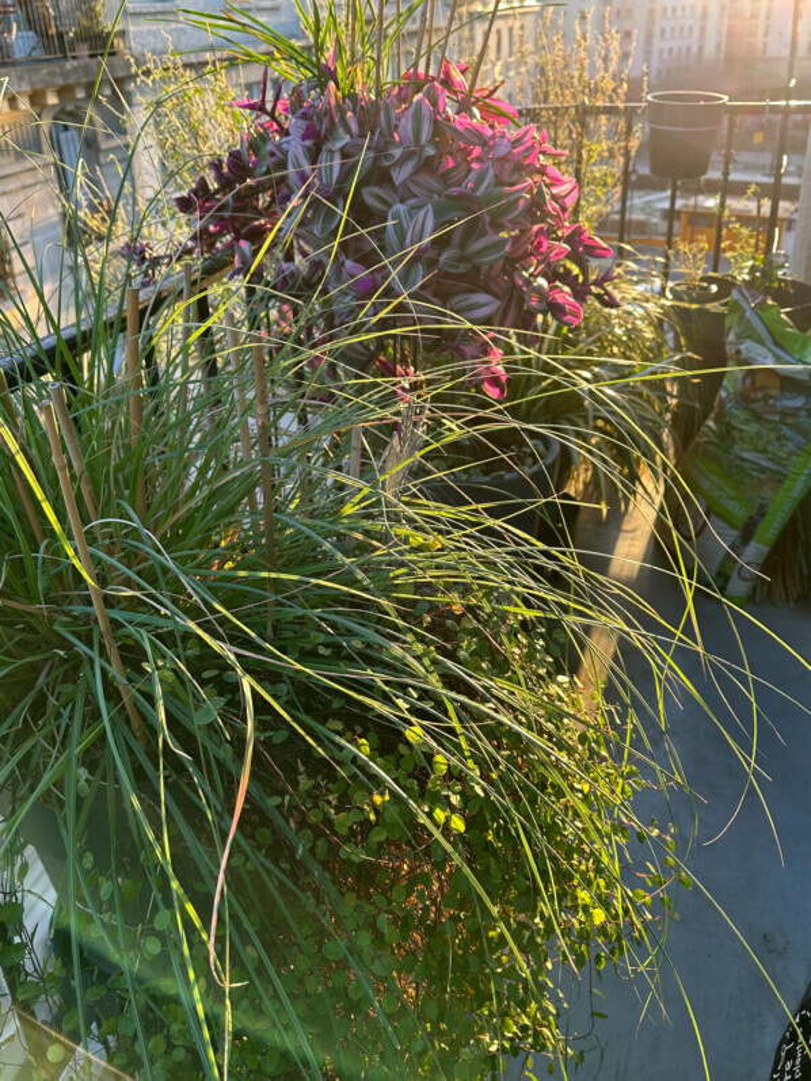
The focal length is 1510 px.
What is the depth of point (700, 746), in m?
2.464
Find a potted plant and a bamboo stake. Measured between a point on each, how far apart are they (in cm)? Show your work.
Potted plant: pixel (404, 235), depth ≈ 197.2 cm
Bamboo stake: pixel (90, 570), depth ≈ 144.1 cm
Offset across the image ≈ 52.3 cm
Depth offset = 197.2 - 144.1 = 53.1 cm
Total distance = √(offset across the image² + depth offset²) = √(52.3² + 53.1²) = 74.5 cm
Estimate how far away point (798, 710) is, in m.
2.544
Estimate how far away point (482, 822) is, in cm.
161.1
